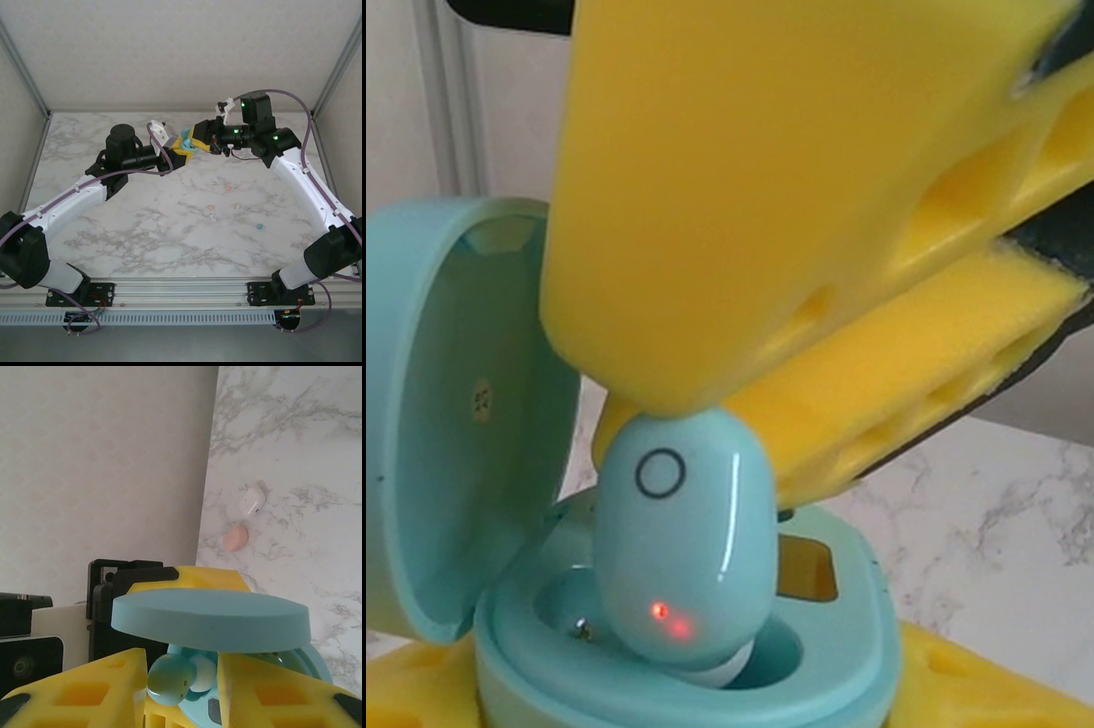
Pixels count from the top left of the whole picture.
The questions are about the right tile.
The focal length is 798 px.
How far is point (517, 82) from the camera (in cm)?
70.9
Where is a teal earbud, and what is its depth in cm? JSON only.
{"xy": [675, 550], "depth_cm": 6.3}
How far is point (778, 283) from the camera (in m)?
0.05
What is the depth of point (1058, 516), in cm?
55.9
